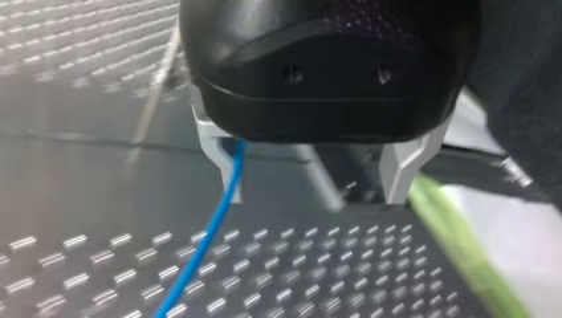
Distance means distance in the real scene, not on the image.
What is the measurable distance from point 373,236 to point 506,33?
0.65 m

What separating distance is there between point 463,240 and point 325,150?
5.68 inches

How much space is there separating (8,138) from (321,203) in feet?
0.63

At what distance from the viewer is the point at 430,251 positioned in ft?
1.03

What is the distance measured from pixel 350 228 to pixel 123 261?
15.7 cm

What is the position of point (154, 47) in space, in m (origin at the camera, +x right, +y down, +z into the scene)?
(-0.110, -0.104, 0.338)

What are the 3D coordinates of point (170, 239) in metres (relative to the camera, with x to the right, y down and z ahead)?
(-0.060, 0.035, 0.208)

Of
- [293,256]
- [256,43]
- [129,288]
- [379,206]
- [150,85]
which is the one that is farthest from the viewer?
[379,206]

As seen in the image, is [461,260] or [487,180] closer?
[461,260]

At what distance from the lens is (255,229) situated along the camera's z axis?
9.53 inches

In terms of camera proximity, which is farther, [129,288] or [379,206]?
[379,206]

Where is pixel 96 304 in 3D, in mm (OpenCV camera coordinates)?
(-79, 55, 168)

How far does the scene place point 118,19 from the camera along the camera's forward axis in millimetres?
343

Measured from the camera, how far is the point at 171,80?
31.5 centimetres

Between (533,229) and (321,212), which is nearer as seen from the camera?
(321,212)

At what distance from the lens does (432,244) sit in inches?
12.79

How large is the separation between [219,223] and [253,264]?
1.18 inches

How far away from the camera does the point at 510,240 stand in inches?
15.78

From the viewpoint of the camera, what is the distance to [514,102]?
0.64 metres

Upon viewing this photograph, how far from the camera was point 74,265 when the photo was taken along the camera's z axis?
175mm

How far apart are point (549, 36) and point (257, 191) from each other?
2.025ft

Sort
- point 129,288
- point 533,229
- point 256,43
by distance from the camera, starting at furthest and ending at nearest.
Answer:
point 533,229, point 129,288, point 256,43

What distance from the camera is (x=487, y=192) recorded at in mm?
471
